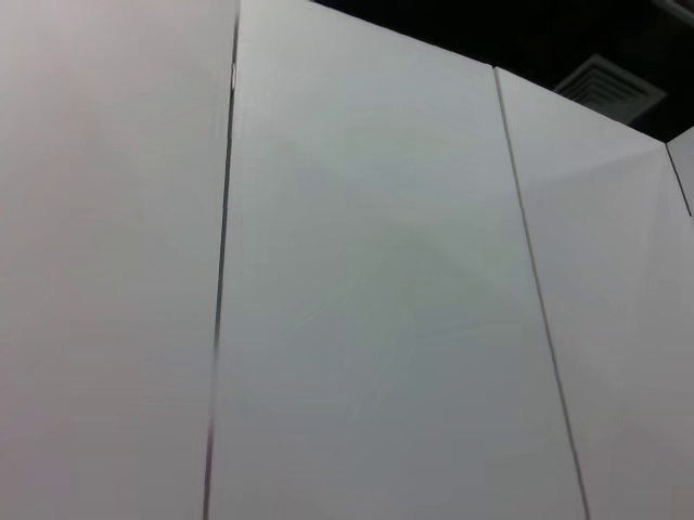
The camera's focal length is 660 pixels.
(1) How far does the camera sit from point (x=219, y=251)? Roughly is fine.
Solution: 63 cm
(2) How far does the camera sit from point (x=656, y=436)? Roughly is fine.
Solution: 79 cm
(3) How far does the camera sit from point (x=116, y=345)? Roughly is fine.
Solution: 54 cm
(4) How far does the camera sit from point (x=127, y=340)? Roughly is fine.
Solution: 55 cm
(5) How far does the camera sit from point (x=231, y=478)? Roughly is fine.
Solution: 53 cm
